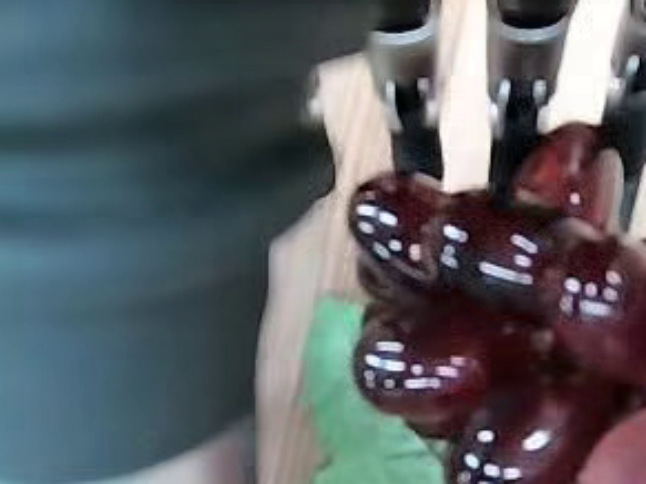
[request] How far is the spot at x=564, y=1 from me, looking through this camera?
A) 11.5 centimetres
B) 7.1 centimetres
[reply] A) 11.5 centimetres
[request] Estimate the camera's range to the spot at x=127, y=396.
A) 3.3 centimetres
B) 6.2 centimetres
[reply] B) 6.2 centimetres
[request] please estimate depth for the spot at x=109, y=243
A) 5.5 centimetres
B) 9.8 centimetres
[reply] A) 5.5 centimetres
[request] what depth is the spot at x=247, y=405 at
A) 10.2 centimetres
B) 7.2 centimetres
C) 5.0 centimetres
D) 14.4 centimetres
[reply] B) 7.2 centimetres
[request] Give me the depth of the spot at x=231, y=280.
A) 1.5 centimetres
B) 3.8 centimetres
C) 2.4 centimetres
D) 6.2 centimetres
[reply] D) 6.2 centimetres
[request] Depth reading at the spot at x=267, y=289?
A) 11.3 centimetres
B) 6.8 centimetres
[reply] B) 6.8 centimetres
